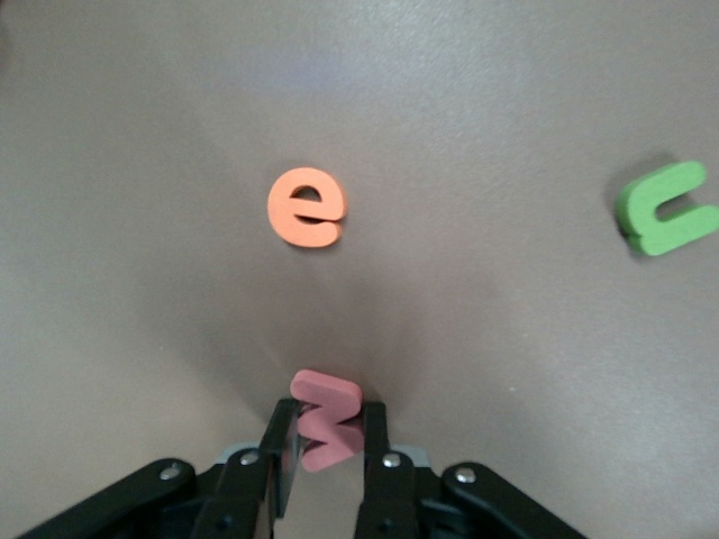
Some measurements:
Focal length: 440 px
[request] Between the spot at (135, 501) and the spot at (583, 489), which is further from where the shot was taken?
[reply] the spot at (583, 489)
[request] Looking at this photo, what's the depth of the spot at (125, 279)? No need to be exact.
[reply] 16 centimeters
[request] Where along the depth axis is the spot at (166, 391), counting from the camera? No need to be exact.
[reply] 16 centimeters
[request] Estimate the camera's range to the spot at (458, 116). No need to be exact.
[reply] 14 centimeters
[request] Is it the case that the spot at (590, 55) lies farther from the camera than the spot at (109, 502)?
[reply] yes
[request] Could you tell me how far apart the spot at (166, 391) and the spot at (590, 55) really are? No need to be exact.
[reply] 19 centimeters
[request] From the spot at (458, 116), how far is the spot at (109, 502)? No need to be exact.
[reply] 14 centimeters
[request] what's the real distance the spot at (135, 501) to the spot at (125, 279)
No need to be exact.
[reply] 8 centimeters
